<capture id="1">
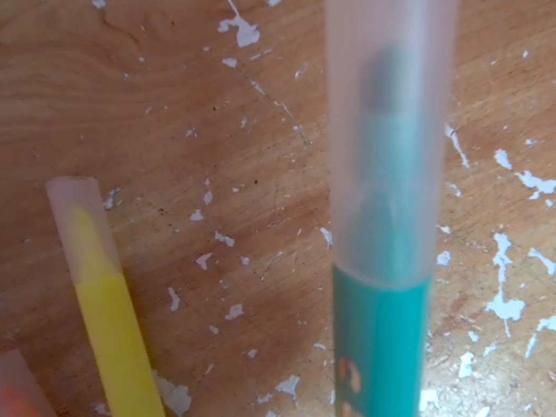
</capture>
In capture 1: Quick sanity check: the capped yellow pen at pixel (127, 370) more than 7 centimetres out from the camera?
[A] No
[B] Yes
B
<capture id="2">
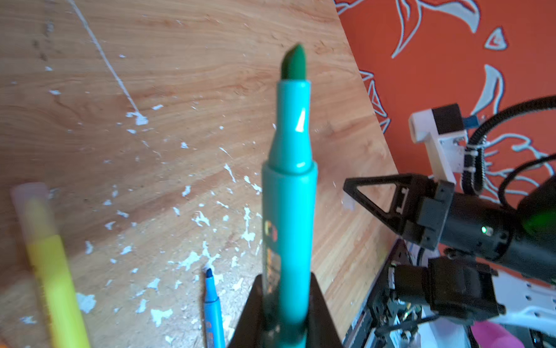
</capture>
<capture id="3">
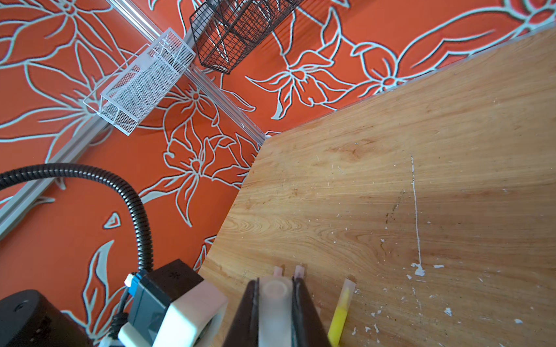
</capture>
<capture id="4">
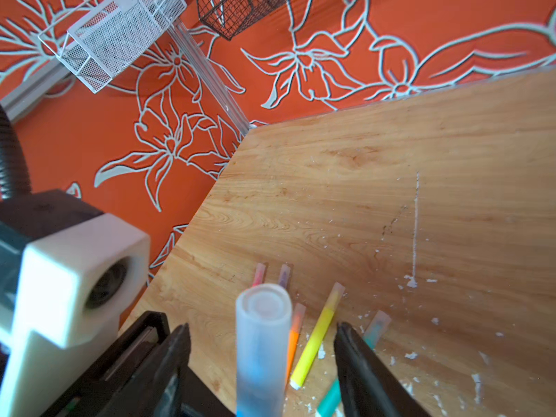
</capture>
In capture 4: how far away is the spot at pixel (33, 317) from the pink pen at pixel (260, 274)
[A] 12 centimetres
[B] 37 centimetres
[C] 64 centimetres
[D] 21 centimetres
B
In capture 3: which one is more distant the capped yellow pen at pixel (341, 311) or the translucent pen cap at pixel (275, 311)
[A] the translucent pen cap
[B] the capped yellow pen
B
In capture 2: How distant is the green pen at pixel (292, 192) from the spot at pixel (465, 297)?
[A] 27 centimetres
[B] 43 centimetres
B
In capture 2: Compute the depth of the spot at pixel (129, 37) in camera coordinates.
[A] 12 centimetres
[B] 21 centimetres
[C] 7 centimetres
B
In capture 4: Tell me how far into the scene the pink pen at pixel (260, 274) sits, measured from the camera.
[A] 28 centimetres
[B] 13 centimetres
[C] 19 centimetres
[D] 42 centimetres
D
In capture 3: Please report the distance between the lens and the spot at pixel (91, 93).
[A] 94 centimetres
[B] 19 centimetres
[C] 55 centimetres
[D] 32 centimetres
C
